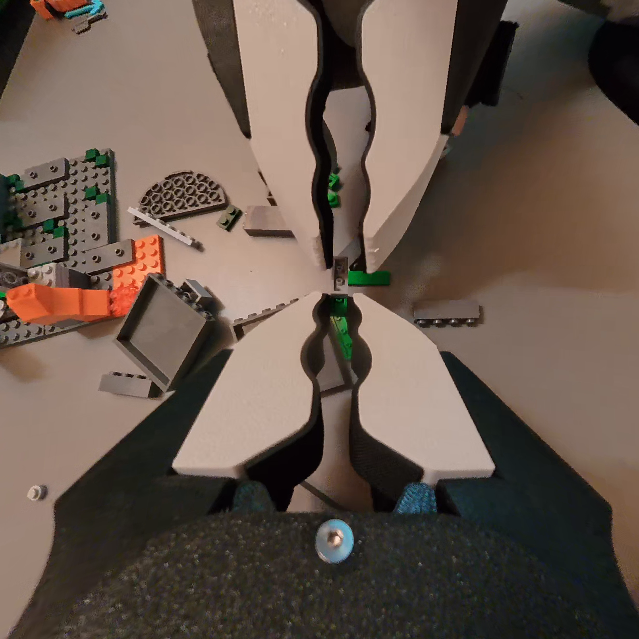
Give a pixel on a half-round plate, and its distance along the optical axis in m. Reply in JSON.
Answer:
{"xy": [184, 197], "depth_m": 0.217}

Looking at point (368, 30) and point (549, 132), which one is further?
point (549, 132)

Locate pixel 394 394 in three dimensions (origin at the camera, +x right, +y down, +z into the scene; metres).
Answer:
(0.020, 0.019, 0.079)

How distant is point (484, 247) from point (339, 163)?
0.337 ft

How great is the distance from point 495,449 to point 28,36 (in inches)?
18.05

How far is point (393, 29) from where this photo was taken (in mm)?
91

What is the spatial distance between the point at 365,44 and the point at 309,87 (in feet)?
0.067

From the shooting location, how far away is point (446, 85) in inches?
3.67

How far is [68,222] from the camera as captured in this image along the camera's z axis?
232 mm

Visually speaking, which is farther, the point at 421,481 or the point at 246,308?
the point at 246,308

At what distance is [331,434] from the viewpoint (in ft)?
0.541

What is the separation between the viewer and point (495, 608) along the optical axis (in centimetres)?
4.1

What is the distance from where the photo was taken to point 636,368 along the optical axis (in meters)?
0.141

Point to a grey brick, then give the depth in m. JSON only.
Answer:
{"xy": [445, 312], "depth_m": 0.159}

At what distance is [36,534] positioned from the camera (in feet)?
0.610

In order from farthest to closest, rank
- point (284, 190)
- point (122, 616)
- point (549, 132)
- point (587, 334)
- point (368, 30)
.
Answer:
point (549, 132) > point (587, 334) > point (284, 190) > point (368, 30) > point (122, 616)

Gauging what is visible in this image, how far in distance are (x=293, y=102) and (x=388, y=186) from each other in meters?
0.042

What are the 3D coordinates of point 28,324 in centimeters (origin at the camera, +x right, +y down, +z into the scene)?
(-18.2, 0.3, 21.7)

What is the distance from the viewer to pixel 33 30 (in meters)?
0.299
